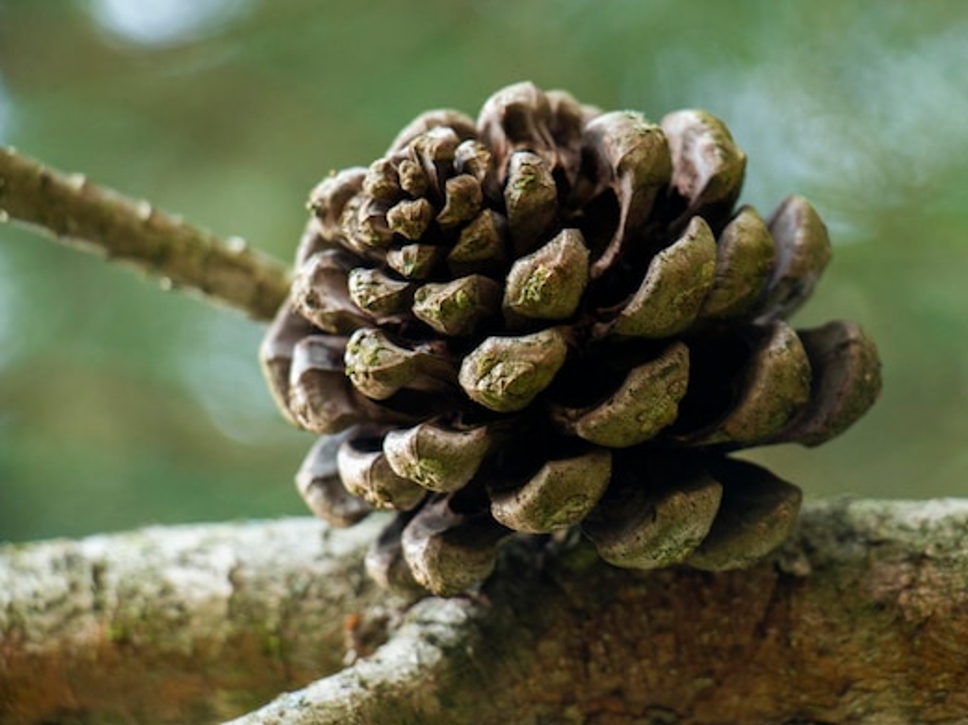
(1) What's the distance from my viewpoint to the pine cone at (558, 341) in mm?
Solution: 151
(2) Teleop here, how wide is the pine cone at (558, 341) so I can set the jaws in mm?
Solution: 55
